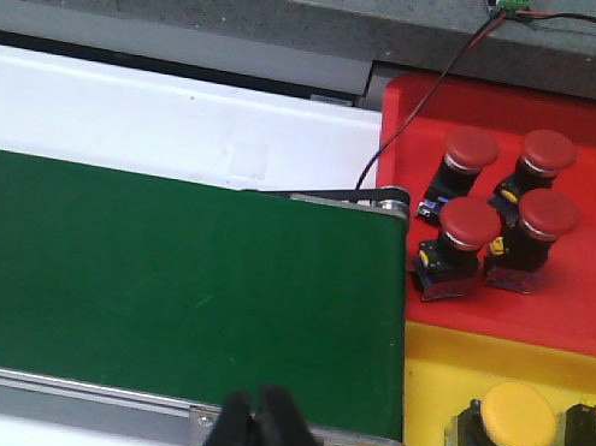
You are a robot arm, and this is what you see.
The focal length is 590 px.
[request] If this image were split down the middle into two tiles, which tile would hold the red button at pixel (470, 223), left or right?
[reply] right
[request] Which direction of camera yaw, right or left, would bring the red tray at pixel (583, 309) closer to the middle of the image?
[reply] right
